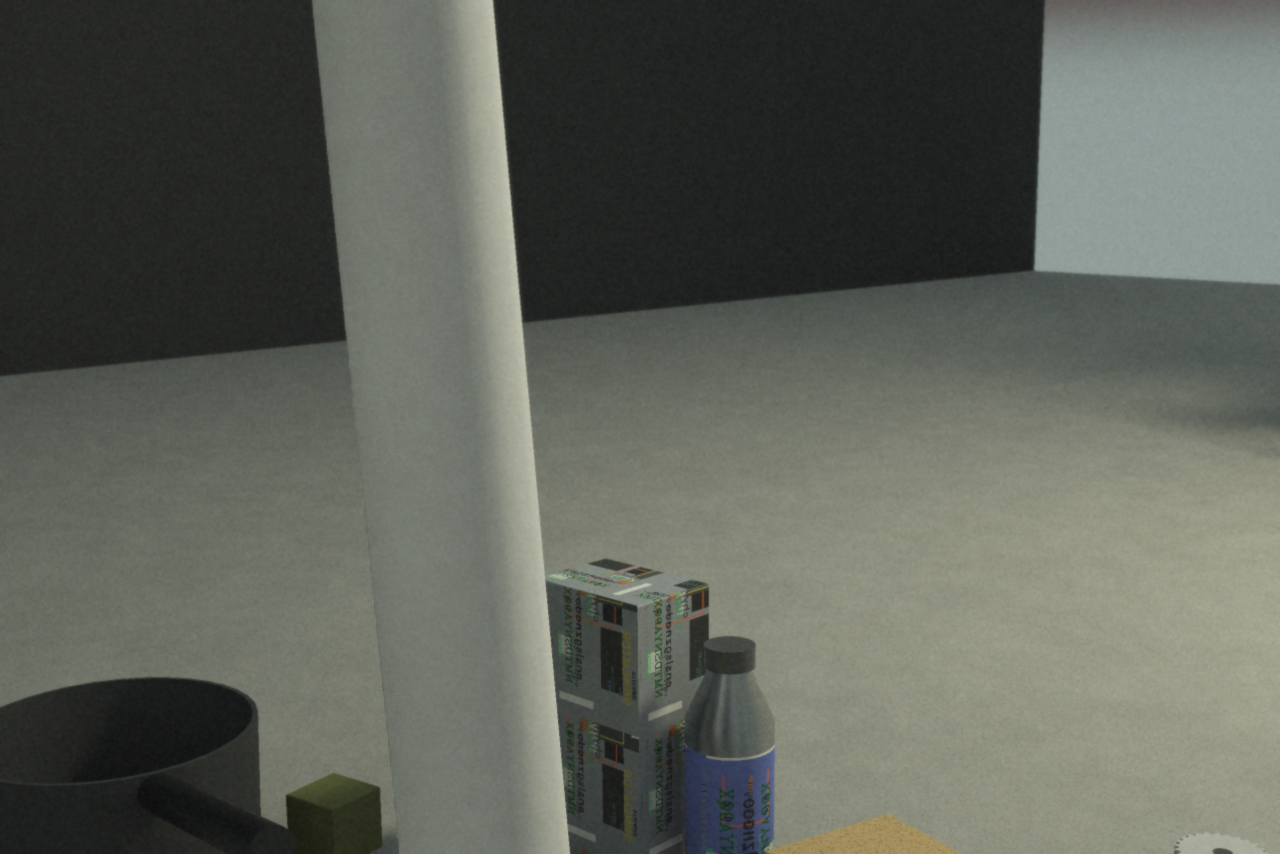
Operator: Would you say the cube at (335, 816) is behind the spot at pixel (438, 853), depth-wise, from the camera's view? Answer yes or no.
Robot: Yes
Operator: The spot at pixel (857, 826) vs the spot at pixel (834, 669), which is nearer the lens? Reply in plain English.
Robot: The spot at pixel (857, 826).
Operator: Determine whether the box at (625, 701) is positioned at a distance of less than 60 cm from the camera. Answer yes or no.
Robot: No
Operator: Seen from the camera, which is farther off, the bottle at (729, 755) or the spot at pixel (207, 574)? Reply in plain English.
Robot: The spot at pixel (207, 574) lies farther out.
